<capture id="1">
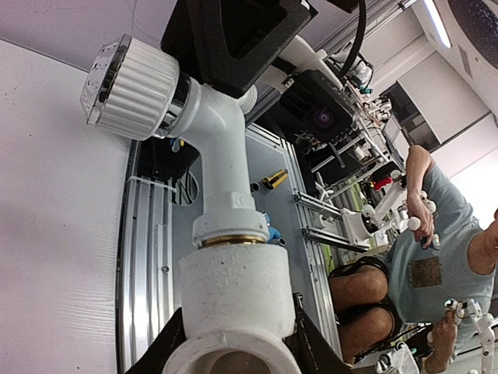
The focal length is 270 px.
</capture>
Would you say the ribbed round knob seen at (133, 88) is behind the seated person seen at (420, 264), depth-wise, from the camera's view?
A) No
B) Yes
A

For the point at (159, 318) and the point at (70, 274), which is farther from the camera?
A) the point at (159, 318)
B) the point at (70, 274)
A

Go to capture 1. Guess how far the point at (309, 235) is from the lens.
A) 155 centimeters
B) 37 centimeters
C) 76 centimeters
C

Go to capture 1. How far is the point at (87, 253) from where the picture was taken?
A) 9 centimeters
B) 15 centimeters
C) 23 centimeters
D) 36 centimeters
D

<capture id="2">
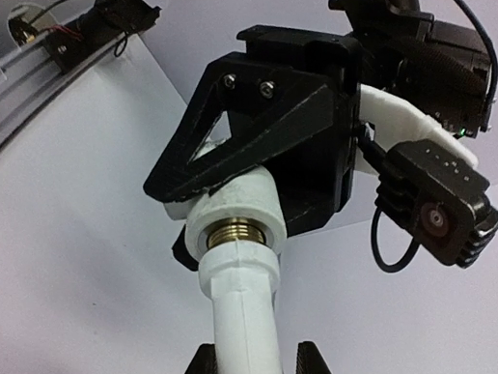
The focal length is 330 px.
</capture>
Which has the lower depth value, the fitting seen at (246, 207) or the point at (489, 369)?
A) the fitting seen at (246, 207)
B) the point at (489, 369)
A

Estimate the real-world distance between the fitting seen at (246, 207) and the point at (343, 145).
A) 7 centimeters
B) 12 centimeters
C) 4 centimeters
A

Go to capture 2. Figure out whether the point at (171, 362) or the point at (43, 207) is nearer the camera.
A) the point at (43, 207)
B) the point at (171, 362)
A

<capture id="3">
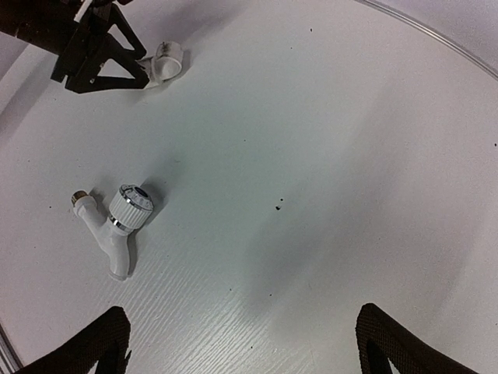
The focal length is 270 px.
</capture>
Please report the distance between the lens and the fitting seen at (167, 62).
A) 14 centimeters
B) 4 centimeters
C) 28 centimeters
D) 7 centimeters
C

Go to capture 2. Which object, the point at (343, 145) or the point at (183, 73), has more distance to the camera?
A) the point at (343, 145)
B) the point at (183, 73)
B

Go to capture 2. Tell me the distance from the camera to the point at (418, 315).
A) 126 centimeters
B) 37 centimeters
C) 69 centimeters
C

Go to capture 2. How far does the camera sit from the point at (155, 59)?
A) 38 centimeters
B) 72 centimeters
B

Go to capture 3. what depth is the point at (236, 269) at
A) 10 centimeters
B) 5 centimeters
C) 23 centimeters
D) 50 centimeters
C

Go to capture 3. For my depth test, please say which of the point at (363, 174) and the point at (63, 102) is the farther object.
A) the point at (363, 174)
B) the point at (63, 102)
B

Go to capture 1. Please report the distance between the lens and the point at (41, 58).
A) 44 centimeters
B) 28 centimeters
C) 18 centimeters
A

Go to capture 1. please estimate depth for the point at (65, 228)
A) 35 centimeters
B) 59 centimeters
A

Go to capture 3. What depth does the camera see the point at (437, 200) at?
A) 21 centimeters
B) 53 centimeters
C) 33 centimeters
A

